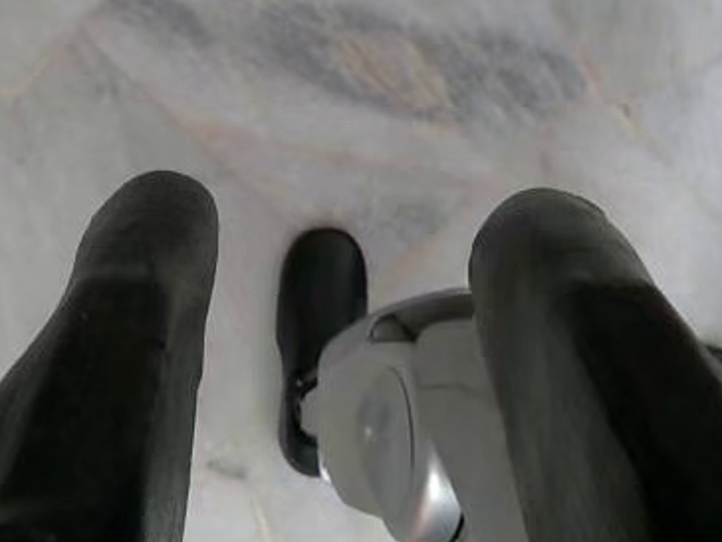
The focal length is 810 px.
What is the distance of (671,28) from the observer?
2.163 ft

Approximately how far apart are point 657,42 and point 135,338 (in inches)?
26.50

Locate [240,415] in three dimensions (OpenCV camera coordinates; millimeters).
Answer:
(-97, 115, 656)

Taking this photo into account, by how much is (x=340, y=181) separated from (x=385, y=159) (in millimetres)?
40

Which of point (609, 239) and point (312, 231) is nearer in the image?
point (609, 239)

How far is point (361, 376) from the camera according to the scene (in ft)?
1.10

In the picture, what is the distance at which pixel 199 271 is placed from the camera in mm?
89

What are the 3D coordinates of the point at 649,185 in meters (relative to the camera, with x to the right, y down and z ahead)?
(0.233, -0.070, 0.674)

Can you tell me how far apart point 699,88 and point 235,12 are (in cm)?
37.9

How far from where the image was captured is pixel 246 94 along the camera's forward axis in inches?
24.51

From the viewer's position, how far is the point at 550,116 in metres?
0.66

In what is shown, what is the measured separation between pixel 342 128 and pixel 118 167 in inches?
7.06

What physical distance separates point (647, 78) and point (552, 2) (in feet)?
0.32

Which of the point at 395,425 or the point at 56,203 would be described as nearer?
the point at 395,425

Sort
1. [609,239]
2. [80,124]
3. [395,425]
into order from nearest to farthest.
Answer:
[609,239] < [395,425] < [80,124]

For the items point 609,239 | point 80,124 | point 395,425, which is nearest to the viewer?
point 609,239

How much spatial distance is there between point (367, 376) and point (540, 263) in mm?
242

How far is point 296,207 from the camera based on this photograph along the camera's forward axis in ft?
2.10

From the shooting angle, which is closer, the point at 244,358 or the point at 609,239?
the point at 609,239

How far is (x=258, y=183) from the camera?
633mm

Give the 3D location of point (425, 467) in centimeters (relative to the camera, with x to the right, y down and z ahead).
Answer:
(2.1, 6.4, 27.6)

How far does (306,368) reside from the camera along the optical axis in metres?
0.62

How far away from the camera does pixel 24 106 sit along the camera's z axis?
60.5 cm
